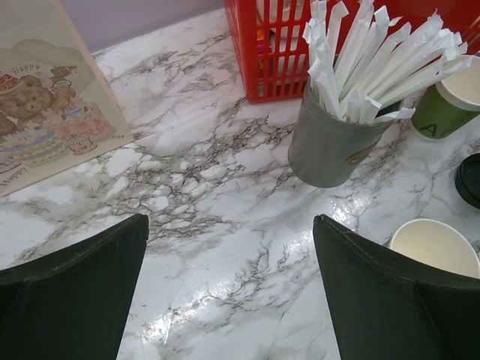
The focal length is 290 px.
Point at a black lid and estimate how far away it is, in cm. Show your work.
Location: (467, 180)
Edge pixels: (467, 157), (467, 202)
Size in pixels = 202 - 157 = 45 px
Physical size: about 6.7 cm
Depth = focal length * physical size / size in pixels = 290 * 6.7 / 45 = 43.2 cm
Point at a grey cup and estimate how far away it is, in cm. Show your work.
Location: (328, 146)
Edge pixels: (295, 128), (364, 158)
Size in pixels = sqrt((364 - 295)^2 + (158 - 128)^2) = 75 px
Physical size: about 9.5 cm
Depth = focal length * physical size / size in pixels = 290 * 9.5 / 75 = 36.7 cm
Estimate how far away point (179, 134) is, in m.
0.481
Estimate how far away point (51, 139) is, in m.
0.395
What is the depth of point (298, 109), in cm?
50.2
